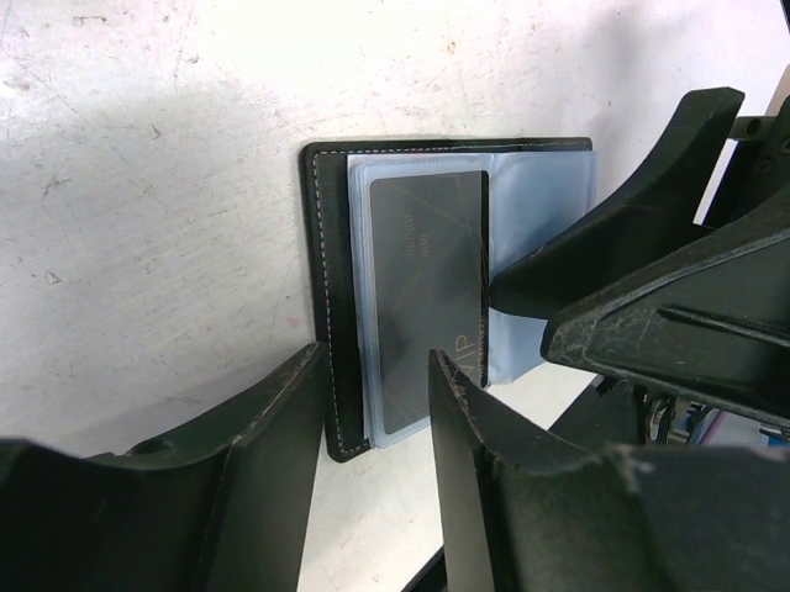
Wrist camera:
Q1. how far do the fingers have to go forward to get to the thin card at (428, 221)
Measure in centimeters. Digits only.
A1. 4.4

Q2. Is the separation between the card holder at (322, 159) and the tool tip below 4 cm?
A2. No.

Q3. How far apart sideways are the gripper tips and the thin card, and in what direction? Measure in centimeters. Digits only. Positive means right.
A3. 1.7

